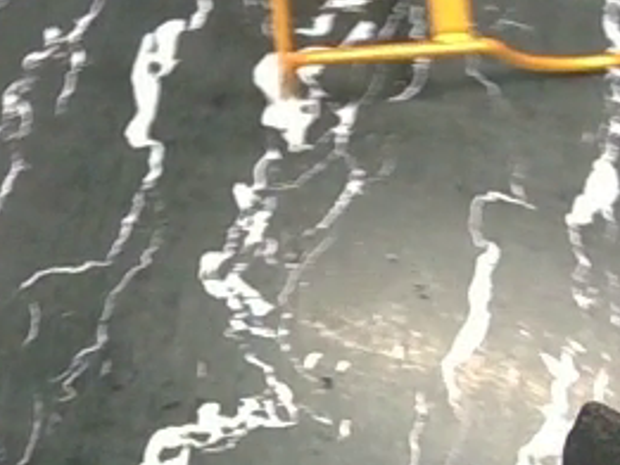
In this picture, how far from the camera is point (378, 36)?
40.9cm
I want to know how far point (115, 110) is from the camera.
39.7cm
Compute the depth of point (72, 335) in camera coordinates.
38.0cm
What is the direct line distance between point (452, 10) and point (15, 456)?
22.4cm
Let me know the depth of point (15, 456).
37.0cm
